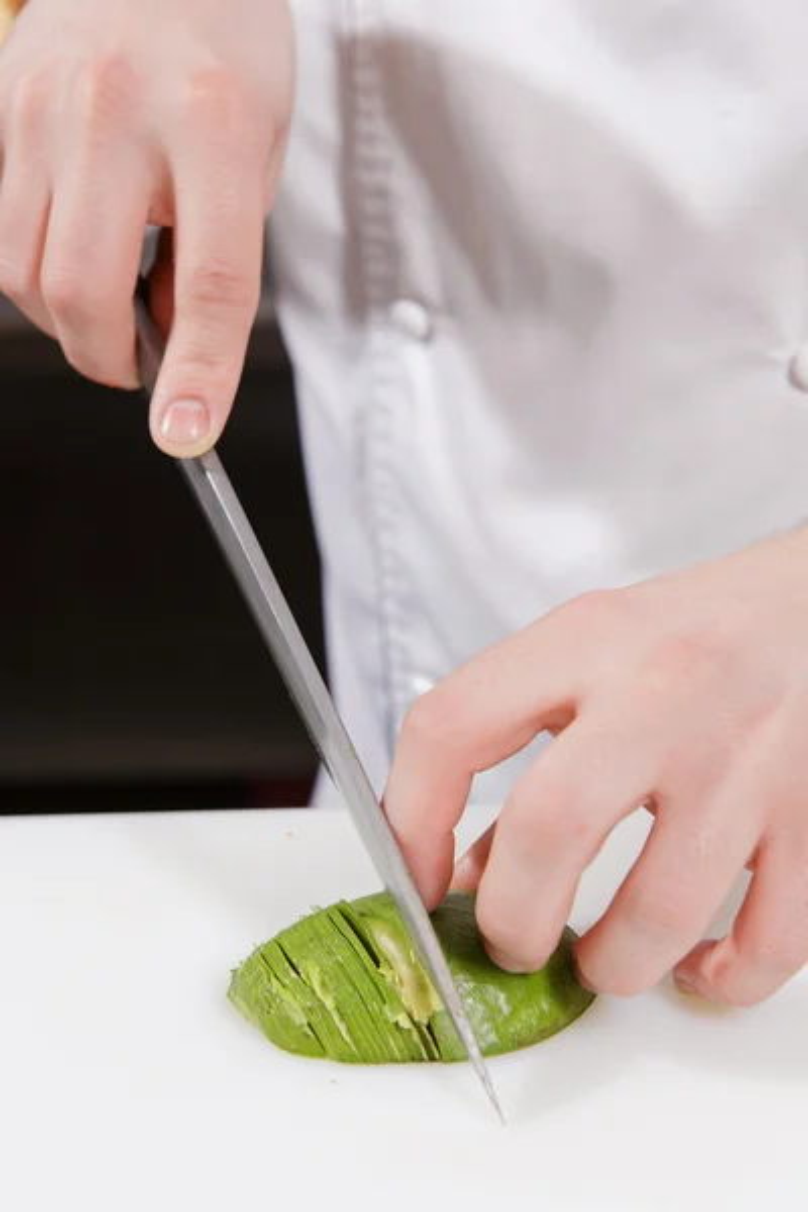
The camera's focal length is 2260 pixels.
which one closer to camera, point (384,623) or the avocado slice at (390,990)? That would be the avocado slice at (390,990).
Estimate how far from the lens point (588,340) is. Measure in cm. Around 73.9 centimeters.
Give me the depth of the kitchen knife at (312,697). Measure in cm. Close to 61.8 centimeters.
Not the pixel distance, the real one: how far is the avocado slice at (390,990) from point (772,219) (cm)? I get 26.4 centimeters.
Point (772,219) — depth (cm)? Looks like 69.6 centimeters.
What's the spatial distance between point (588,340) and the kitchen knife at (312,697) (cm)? About 18.5 centimeters.
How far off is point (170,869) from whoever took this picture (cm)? It's roughly 69.4 centimeters from the lens.
